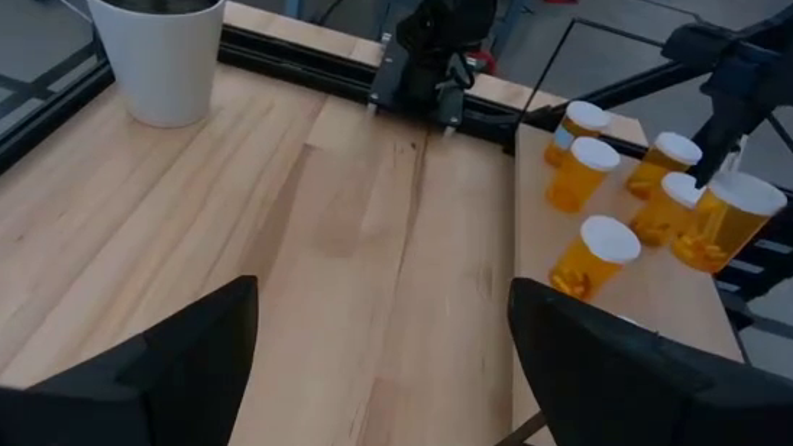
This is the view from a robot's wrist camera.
(1) How far ahead of the fingertips, along the approach axis, is the round white cap seen at 609,238? In centimetres, please. Just the number.
Solution: 24.8
(2) Should the jaws be shifted right to match up with the round white cap seen at 609,238?
Solution: Yep.
